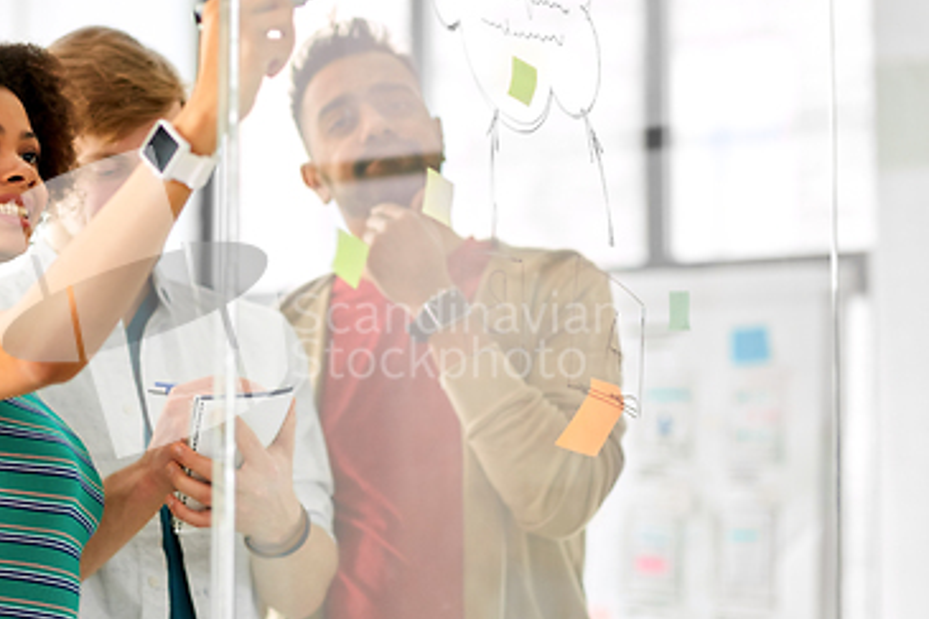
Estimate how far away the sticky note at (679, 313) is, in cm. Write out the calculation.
Opposite edges: (679, 291), (679, 331)
Real span ≈ 4.2 cm
Span in the image = 331 - 291 = 40 px
Focal length ≈ 2860 px
Distance = focal length * real span / span in the image = 2860 * 4.2 / 40 = 300.3 cm
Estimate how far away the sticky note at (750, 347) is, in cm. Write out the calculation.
Opposite edges: (730, 345), (770, 345)
Real span ≈ 4.2 cm
Span in the image = 770 - 730 = 40 px
Distance = focal length * real span / span in the image = 2860 * 4.2 / 40 = 300.3 cm
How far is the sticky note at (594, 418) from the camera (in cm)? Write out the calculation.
Opposite edges: (614, 384), (575, 452)
Real span ≈ 8.1 cm
Span in the image = sqrt((614 - 575)^2 + (452 - 384)^2) = 78 px
Distance = focal length * real span / span in the image = 2860 * 8.1 / 78 = 297.0 cm
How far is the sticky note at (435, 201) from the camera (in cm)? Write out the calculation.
Opposite edges: (428, 168), (449, 226)
Real span ≈ 6.5 cm
Span in the image = sqrt((449 - 428)^2 + (226 - 168)^2) = 62 px
Distance = focal length * real span / span in the image = 2860 * 6.5 / 62 = 299.8 cm
